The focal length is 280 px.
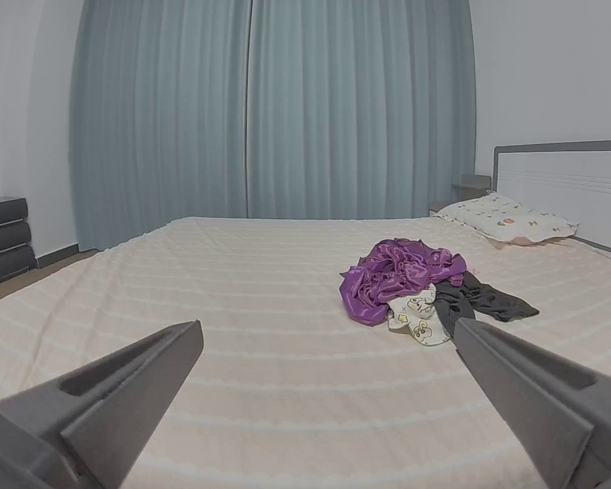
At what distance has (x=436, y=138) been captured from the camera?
1.76 m

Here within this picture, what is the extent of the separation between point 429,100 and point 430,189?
662 millimetres

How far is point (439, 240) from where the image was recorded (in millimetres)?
1133

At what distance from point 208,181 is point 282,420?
1.83 metres

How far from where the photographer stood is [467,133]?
67.90 inches

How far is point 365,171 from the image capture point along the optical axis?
1.84 metres

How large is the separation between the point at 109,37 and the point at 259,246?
225.0 cm

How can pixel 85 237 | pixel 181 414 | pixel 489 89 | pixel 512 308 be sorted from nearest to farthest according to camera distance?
pixel 181 414 < pixel 512 308 < pixel 489 89 < pixel 85 237

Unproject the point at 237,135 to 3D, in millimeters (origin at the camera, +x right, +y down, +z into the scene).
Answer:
(-490, -745, 1802)

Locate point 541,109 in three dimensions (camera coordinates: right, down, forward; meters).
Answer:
(1.243, -0.658, 1.023)

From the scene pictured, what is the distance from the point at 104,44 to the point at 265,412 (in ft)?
9.03

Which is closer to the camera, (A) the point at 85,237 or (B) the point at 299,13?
(B) the point at 299,13

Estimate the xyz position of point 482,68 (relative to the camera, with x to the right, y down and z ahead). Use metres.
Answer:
(1.268, -1.213, 1.464)

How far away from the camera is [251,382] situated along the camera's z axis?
43.4cm

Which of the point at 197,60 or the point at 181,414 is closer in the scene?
the point at 181,414

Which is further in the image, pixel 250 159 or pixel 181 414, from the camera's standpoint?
pixel 250 159

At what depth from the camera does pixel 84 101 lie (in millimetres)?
1765

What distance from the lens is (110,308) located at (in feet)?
1.98

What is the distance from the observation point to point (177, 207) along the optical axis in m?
1.99

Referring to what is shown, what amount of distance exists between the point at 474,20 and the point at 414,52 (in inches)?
22.98

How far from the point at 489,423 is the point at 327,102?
73.33 inches

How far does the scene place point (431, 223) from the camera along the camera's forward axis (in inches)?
56.75

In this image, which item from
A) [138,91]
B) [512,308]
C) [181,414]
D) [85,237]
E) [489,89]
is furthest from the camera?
[85,237]
